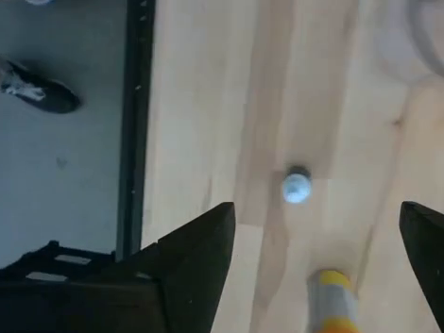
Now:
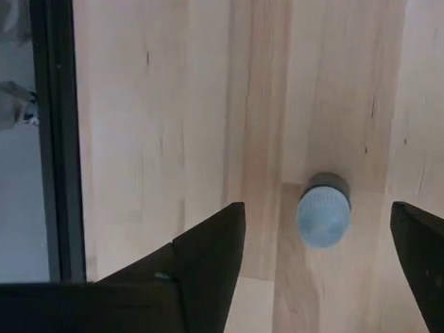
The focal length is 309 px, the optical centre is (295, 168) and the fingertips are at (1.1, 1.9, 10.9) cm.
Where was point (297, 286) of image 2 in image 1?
[277, 229]
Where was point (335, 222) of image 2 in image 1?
[302, 192]
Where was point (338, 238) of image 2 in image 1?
[303, 200]
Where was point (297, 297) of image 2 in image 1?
[276, 236]
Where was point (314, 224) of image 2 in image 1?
[290, 195]
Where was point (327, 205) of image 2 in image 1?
[298, 184]
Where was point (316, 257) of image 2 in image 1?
[289, 214]
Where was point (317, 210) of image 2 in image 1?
[292, 187]
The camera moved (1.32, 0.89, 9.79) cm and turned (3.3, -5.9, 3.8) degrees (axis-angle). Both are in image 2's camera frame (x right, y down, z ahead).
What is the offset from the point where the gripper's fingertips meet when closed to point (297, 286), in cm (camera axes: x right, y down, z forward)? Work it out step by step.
Match in image 1: (277, 229)
Lens distortion: small
With the camera's turn undone = (277, 229) rotated by (-3.3, 5.9, -3.8) degrees = (314, 248)
Disparity in y = 248 - 286 = -38 px
Pixels from centre = 248 - 168 = 80 px
Depth = (focal length · move down - pixels from centre · move ahead) / disparity = (309 · 0.89 - 80 · 9.79) / (-38) = (275.01 - 783.2) / (-38) = -508.19 / (-38) = 13.4 cm
Right of the camera = (x - centre x) · depth / focal length = (297 - 295) · 13.4 / 309 = 0.1 cm
Down from the camera = (y - centre y) · depth / focal length = (286 - 168) · 13.4 / 309 = 5.1 cm
Offset = (right, down, depth) - fingertips = (0.1, 5.1, 13.4) - (1.1, 1.9, 10.9) = (-1.0, 3.2, 2.5) cm
Between the fingers? no
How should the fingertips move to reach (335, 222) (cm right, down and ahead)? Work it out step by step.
Match in image 1: (302, 192)
Lens distortion: small
With the camera's turn undone = (302, 192) rotated by (-3.3, 5.9, -3.8) degrees = (336, 209)
Disparity in y = 209 - 222 = -13 px
Pixels from centre = 209 - 168 = 41 px
Depth = (focal length · move down - pixels from centre · move ahead) / disparity = (309 · 0.89 - 41 · 9.79) / (-13) = (275.01 - 401.39) / (-13) = -126.38 / (-13) = 9.7 cm
Right of the camera = (x - centre x) · depth / focal length = (335 - 295) · 9.7 / 309 = 1.3 cm
Down from the camera = (y - centre y) · depth / focal length = (222 - 168) · 9.7 / 309 = 1.7 cm
Offset = (right, down, depth) - fingertips = (1.3, 1.7, 9.7) - (1.1, 1.9, 10.9) = (0.2, -0.2, -1.2) cm
Between the fingers? yes
